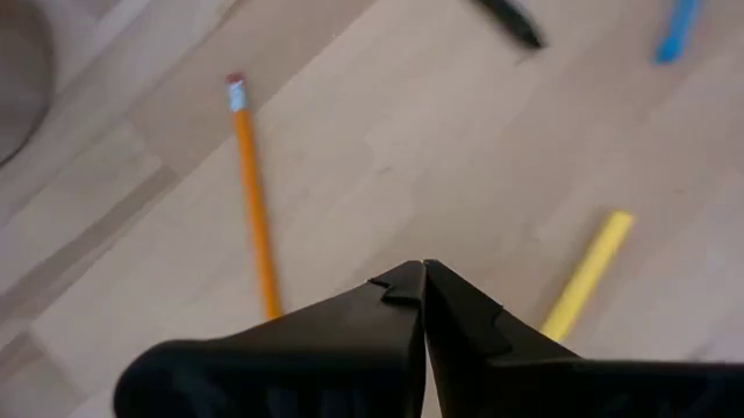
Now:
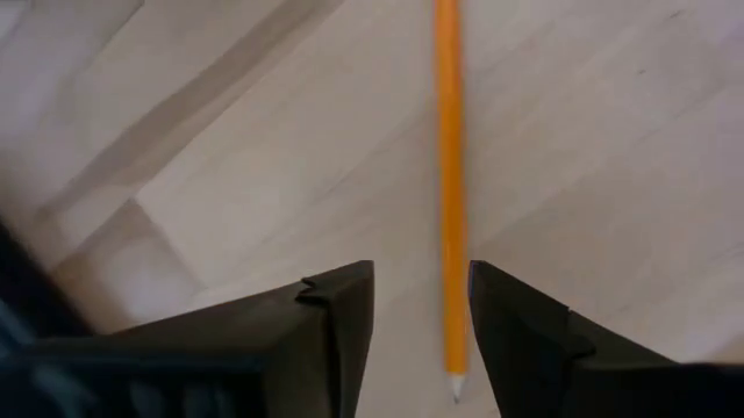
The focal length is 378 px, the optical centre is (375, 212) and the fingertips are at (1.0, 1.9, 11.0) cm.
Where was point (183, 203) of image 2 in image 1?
[70, 327]
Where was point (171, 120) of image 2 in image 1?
[62, 265]
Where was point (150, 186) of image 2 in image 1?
[42, 317]
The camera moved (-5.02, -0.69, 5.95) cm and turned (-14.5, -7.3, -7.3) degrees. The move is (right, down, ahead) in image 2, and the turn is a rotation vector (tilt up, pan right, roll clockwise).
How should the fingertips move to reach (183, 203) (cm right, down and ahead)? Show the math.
In image 1: (70, 327)
Lens distortion: small, but the point shifts too little to triangulate reliably
Depth by eye ≈ 12.7 cm
Right of the camera = (x − centre x) × depth ÷ focal length = (183 − 375) × 12.7 ÷ 378 = -6.5 cm
Down from the camera = (y − centre y) × depth ÷ focal length = (203 − 212) × 12.7 ÷ 378 = -0.3 cm
From the fingertips = (right, down, depth) − fingertips = (-6.5, -0.3, 12.7) − (1.0, 1.9, 11.0) = (-7.5, -2.2, 1.7) cm
Would closing now pinch that exact spot? no
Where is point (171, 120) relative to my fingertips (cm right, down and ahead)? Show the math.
In image 1: (62, 265)
Lens distortion: small
Corrected for the turn = (62, 265) rotated by (14.5, 7.3, 7.3) degrees = (135, 134)
Disparity in x = 135 − 171 = -36 px
Pixels from centre = 135 − 375 = -240 px
Depth = (focal length × move right − pixels from centre × move ahead) ÷ disparity = (378 × (-5.02) − (-240) × 5.95) ÷ (-36) = (-1897.56 − (-1428)) ÷ (-36) = -469.56 ÷ (-36) = 13.0 cm
Right of the camera = (x − centre x) × depth ÷ focal length = (171 − 375) × 13.0 ÷ 378 = -7.0 cm
Down from the camera = (y − centre y) × depth ÷ focal length = (120 − 212) × 13.0 ÷ 378 = -3.2 cm
From the fingertips = (right, down, depth) − fingertips = (-7.0, -3.2, 13.0) − (1.0, 1.9, 11.0) = (-8.0, -5.1, 2.0) cm
Would closing now pinch that exact spot? no
